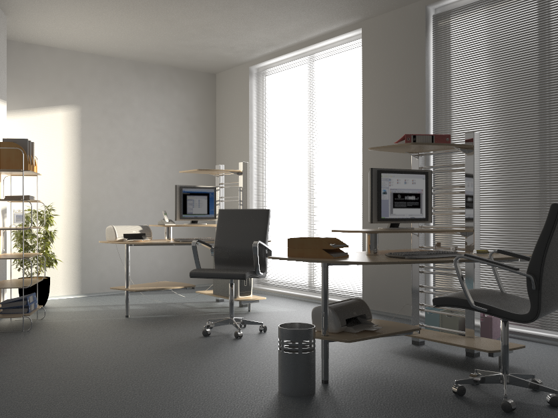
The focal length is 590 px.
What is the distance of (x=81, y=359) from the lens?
13.2 ft

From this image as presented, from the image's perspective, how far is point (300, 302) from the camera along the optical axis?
22.1 ft

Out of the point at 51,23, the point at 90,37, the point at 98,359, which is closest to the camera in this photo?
the point at 98,359

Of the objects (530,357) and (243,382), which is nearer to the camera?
(243,382)

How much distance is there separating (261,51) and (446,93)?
8.63ft

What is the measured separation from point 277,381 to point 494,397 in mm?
1204

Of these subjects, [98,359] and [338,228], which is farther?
[338,228]

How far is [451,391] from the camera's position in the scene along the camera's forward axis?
3.36m

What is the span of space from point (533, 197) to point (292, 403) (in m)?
2.81

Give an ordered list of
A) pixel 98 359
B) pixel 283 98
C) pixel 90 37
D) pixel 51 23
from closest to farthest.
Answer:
pixel 98 359 → pixel 51 23 → pixel 90 37 → pixel 283 98

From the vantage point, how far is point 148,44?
6.88 m

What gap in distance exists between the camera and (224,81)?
8.19m

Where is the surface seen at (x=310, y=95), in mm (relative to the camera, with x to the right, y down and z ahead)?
(367, -1321, 6925)

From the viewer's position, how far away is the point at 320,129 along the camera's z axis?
22.7ft

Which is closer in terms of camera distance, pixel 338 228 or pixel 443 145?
pixel 443 145

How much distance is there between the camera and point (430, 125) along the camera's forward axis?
5.57 metres

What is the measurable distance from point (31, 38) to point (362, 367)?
5.22 meters

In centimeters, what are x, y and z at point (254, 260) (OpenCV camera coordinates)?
(-20, 42, 478)

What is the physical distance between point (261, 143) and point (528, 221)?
12.5 feet

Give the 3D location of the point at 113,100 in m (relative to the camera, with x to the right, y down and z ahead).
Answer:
(-2.09, -1.37, 7.40)

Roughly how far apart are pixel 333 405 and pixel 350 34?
442 centimetres

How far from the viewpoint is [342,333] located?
3567 millimetres

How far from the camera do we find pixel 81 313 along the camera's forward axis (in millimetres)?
5911
